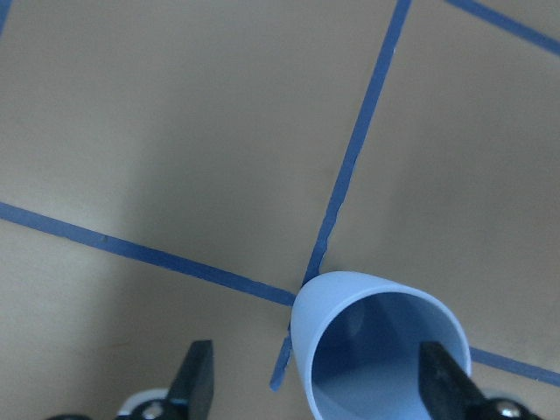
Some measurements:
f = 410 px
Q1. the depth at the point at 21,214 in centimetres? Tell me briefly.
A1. Depth: 25.8 cm.

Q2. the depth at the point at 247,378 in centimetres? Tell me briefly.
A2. Somewhere near 28.2 cm.

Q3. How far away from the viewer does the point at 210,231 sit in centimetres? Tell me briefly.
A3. Somewhere near 27.5 cm.

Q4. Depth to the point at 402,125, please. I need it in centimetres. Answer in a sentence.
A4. It's 29.1 cm away.

